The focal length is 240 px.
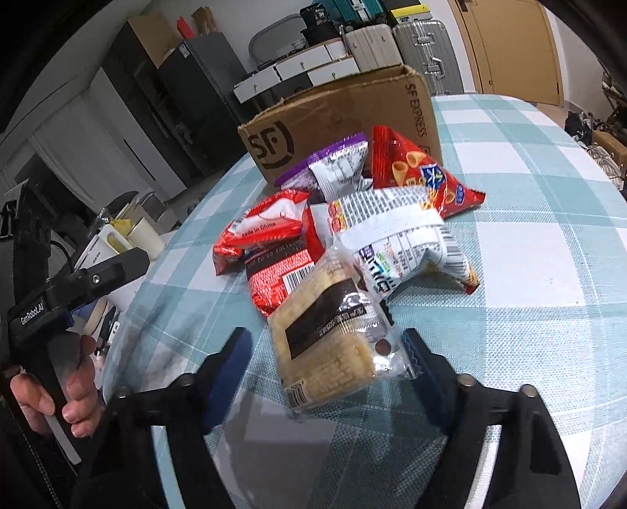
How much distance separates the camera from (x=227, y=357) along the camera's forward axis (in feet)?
0.282

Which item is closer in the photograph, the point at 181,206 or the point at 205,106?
the point at 205,106

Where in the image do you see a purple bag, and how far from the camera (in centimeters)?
[333, 165], 17.7 centimeters

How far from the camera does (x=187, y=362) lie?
7.19 inches

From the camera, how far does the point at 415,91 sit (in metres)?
0.143

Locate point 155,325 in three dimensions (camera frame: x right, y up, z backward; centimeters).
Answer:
(-21.5, -6.8, -24.5)

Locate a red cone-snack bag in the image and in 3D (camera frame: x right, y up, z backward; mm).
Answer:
(419, 172), at (61, 64, -139)

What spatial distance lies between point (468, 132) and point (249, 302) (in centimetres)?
32.4

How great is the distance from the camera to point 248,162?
501mm

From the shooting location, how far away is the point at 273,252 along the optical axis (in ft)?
0.514

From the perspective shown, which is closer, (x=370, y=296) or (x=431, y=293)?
(x=370, y=296)

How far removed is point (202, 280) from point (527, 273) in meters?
0.305

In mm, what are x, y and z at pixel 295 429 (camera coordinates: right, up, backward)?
(-17, -90, -116)

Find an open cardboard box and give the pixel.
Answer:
(352, 114)

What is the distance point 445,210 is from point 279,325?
0.440 feet

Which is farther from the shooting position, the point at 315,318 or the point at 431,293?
the point at 431,293

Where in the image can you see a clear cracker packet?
[313, 313]

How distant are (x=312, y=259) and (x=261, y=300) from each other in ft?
0.136

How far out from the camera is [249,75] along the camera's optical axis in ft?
4.324

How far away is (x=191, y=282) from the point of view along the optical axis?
0.264m

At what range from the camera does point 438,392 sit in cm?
6.8
